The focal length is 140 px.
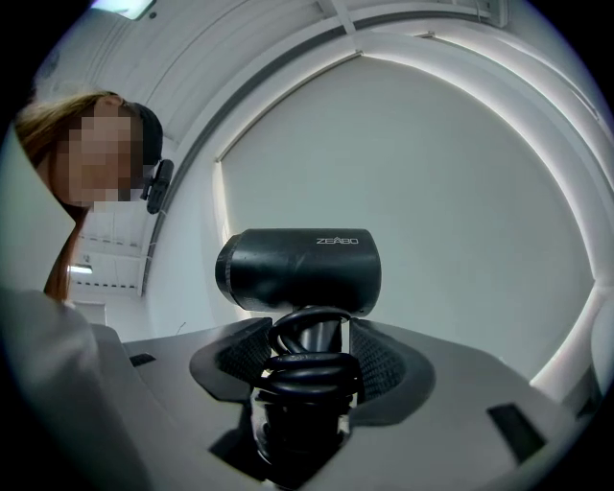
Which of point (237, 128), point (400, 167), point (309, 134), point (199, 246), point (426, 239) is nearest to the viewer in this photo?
point (426, 239)

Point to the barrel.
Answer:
(299, 271)

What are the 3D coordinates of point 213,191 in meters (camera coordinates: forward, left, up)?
(0.903, 0.684, 0.386)

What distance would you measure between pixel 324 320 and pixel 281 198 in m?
0.63

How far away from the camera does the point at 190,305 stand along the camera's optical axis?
75.6 cm

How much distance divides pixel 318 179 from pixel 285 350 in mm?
598

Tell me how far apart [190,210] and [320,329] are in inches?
50.20

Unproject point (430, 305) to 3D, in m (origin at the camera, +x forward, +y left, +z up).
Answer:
(0.326, -0.349, -0.174)

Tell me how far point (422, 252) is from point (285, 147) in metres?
0.81

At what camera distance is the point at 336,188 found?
1.738ft

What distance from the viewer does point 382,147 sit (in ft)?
1.54

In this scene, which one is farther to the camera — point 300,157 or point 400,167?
point 300,157

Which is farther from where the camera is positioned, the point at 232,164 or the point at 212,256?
the point at 232,164

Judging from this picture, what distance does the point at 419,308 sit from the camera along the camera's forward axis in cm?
33.8

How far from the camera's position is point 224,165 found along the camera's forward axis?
1.04 m

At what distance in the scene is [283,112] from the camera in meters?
0.82

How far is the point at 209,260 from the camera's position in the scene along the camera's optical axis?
0.71 metres

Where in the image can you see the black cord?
(305, 368)

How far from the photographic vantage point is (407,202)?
0.41 m
